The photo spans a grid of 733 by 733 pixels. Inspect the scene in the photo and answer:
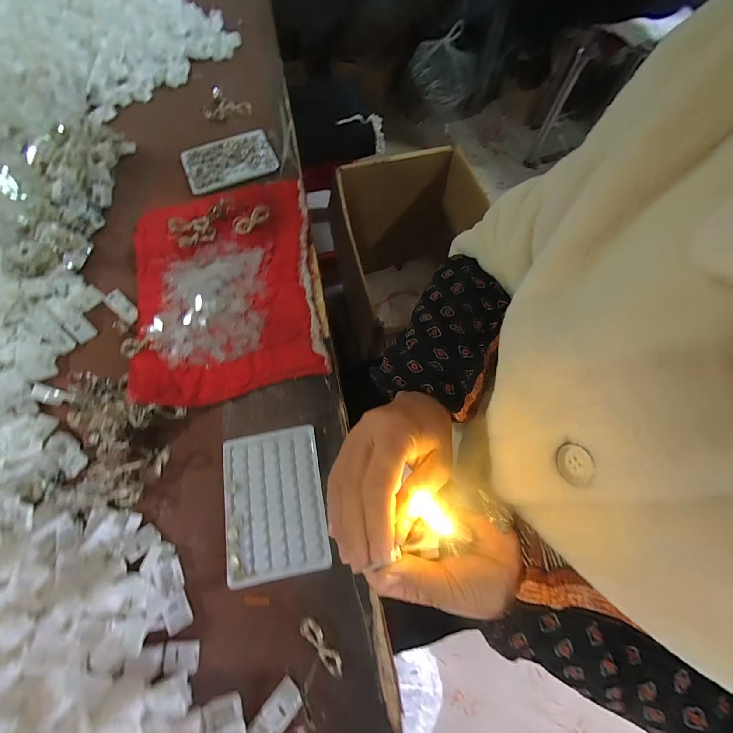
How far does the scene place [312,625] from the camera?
27.0 cm

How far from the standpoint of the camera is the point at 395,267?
1.140 m

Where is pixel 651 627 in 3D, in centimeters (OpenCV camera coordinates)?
(15.8, 14.4, 17.8)

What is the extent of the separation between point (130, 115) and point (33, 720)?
0.768 meters

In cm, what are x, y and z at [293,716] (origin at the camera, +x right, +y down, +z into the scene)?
(-5.7, 27.4, 25.2)

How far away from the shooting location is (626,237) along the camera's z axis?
6.71 inches

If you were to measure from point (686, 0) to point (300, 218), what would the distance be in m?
1.611

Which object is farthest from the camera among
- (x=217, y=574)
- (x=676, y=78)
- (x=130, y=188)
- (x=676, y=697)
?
(x=130, y=188)

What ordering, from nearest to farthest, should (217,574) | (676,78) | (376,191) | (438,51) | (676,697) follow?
(676,78), (676,697), (217,574), (376,191), (438,51)

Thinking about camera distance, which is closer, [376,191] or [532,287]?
[532,287]

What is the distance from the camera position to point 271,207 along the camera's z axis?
45.4 cm

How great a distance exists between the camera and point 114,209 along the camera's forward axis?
46.7 centimetres

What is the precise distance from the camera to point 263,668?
0.269m

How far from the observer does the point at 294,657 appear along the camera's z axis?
270 millimetres

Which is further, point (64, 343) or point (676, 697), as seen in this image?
point (64, 343)

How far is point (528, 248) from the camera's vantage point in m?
0.276

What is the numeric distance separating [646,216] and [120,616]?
0.454 metres

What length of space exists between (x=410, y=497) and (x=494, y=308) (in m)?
0.192

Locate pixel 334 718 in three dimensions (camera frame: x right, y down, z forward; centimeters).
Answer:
(-2.5, 27.8, 25.4)

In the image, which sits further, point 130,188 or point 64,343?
point 130,188

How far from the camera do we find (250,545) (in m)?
0.299

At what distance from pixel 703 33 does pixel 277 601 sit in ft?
1.464

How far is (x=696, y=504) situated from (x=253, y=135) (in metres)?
0.642
